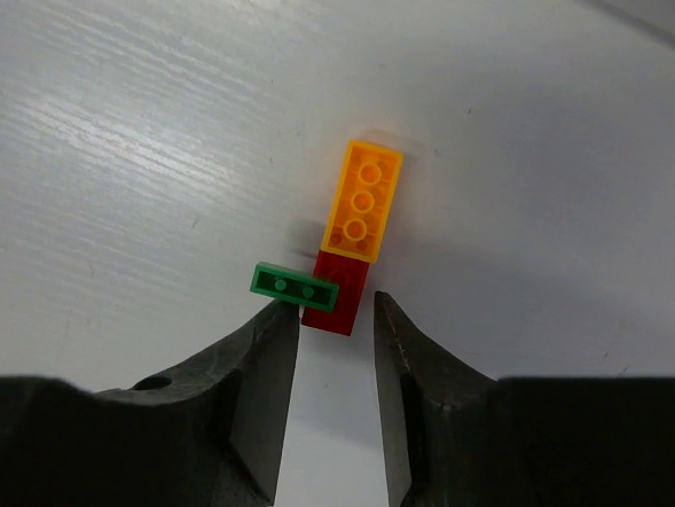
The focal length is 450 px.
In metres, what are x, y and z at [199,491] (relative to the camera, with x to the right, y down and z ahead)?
(-0.019, 0.034, 0.064)

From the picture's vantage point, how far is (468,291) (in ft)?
0.499

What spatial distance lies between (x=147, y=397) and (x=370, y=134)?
9.5 centimetres

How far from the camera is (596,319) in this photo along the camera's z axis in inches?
6.07

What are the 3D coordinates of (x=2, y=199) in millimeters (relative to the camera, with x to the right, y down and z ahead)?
(-107, -18, 146)

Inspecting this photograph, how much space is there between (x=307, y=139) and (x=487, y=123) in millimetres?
53

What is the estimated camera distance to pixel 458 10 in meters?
0.118

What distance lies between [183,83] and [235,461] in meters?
0.103

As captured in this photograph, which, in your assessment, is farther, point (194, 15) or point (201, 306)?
point (201, 306)

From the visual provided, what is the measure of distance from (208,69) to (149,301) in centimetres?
8.1

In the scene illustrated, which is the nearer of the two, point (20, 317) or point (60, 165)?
point (60, 165)

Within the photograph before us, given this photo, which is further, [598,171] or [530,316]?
[530,316]

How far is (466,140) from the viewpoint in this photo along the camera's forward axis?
0.132 meters

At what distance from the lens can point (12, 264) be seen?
15.6cm

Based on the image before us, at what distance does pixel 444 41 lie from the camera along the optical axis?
0.398 feet

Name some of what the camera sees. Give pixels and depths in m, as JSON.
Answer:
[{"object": "long orange brick", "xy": [365, 196], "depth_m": 0.127}, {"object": "tiny green plate", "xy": [293, 286], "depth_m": 0.132}, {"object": "red brick", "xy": [350, 298], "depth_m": 0.138}]

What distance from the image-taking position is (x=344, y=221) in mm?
128

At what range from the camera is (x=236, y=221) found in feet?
0.477
